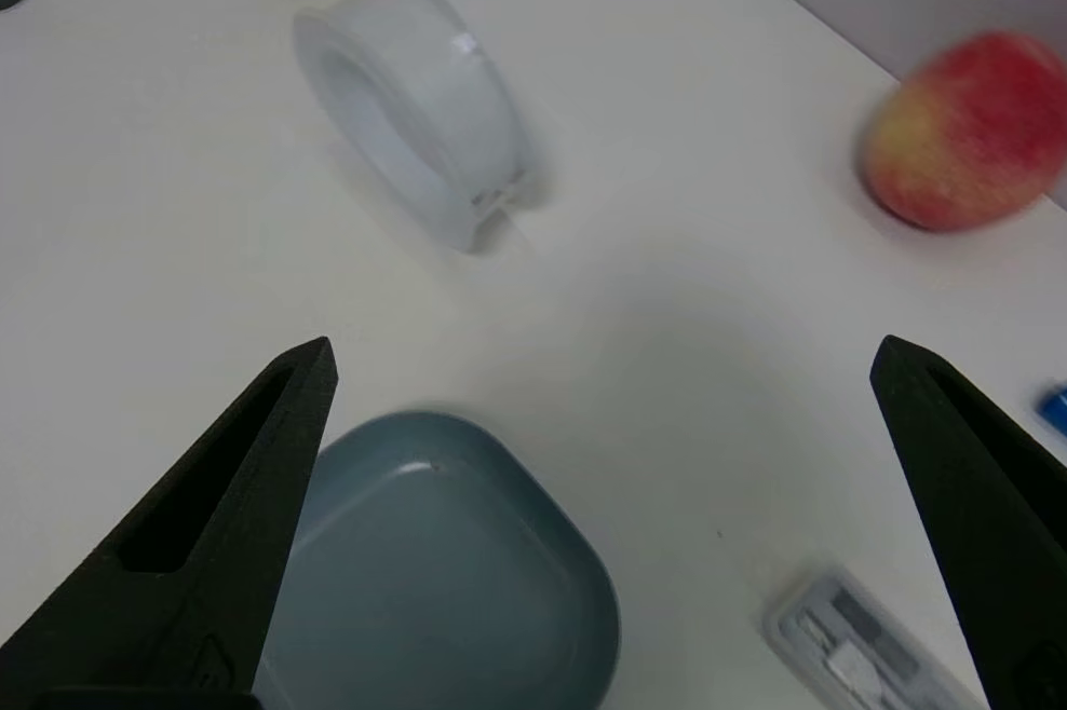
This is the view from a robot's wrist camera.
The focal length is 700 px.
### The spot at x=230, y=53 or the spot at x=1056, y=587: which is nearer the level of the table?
the spot at x=230, y=53

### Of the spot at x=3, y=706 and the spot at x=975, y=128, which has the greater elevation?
the spot at x=3, y=706

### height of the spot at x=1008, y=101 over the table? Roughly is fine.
~0.07 m

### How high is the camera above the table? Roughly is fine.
~0.28 m

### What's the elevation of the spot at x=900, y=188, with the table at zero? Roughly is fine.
~0.03 m

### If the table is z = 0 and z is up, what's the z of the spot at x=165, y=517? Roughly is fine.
~0.19 m

